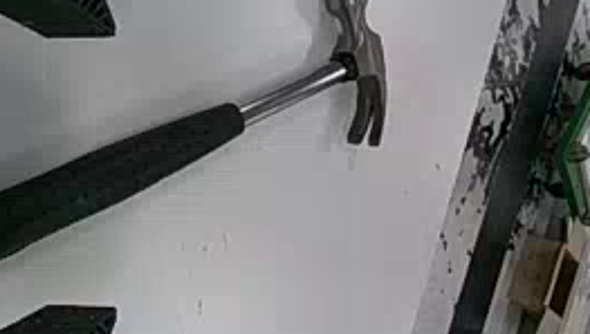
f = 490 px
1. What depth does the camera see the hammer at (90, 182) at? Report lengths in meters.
0.197 m
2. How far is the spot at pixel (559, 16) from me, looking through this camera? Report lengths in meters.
2.390 m
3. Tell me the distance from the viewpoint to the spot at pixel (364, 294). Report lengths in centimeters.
35.8 cm
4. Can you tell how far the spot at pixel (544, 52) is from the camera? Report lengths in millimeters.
2310 mm
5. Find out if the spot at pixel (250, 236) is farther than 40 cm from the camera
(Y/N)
N
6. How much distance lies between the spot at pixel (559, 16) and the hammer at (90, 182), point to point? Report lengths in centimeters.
269.8 cm
